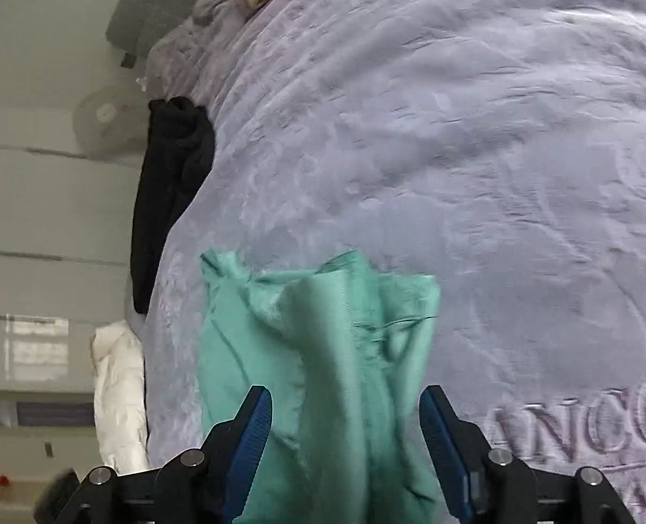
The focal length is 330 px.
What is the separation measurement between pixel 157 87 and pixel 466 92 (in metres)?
1.42

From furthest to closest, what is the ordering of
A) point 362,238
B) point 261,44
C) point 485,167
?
point 261,44 → point 362,238 → point 485,167

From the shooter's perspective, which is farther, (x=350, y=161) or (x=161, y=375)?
(x=161, y=375)

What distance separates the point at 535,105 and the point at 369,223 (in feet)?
0.36

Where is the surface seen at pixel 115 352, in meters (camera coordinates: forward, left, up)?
(0.737, 0.568, -0.221)

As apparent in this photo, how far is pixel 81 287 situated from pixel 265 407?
1.97 metres

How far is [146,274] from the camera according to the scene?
566 mm

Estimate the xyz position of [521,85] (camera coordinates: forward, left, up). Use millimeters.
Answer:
(120, -92, 89)

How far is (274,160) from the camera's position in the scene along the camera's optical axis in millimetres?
287

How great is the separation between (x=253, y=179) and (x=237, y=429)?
10.36 inches

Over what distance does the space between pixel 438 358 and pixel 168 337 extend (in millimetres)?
456

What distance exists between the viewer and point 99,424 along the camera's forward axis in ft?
2.13

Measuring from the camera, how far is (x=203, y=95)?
618 mm

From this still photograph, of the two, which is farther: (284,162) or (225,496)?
(284,162)

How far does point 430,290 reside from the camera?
0.475ft

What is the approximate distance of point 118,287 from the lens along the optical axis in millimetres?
1686

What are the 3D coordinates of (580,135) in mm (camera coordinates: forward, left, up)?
(97, -103, 57)

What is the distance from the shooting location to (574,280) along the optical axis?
0.10 metres

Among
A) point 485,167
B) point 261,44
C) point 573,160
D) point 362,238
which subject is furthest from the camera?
point 261,44

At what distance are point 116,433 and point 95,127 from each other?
180.1 centimetres

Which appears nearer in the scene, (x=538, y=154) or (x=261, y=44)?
(x=538, y=154)

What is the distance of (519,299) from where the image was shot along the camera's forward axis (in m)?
0.11

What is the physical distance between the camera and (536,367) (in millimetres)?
101
